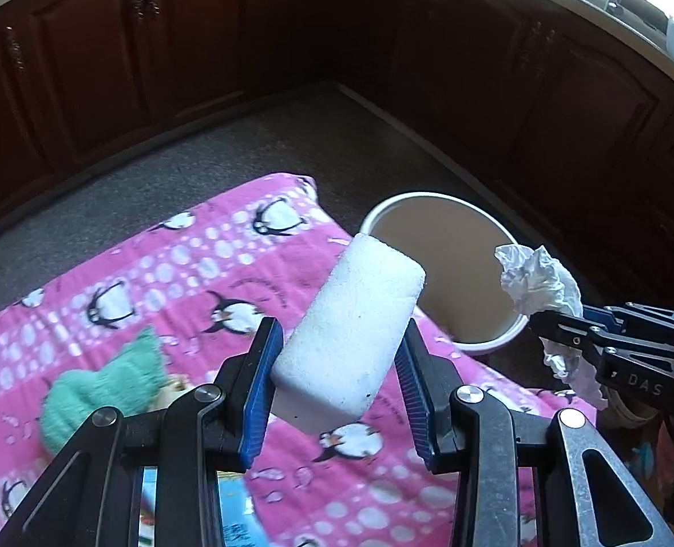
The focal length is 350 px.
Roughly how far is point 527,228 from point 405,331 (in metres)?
1.193

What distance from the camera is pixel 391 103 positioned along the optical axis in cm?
129.7

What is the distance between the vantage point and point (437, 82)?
1.069 m

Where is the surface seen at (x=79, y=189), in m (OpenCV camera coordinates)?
(-0.951, -0.289, 1.019)

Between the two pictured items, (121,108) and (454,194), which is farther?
(454,194)

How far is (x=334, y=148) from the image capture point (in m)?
1.279

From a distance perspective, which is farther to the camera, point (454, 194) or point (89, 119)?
point (454, 194)

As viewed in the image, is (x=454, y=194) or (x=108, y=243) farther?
(x=454, y=194)

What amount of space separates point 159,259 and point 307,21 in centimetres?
126.6

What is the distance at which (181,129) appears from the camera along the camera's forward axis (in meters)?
1.161

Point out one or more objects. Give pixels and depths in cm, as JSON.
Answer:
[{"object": "teal cloth", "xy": [107, 386], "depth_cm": 21.0}, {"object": "white foam block", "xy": [351, 328], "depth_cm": 10.2}]

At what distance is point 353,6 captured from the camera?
1.105 m

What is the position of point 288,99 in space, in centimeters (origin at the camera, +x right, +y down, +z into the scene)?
(-21.6, -75.8, 139.9)

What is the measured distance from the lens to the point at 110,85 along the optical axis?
83.2cm

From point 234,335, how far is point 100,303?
13.9cm

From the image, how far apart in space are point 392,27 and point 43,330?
1.345 metres

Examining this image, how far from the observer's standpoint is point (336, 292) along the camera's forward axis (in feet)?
0.361

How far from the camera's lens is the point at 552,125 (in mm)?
826
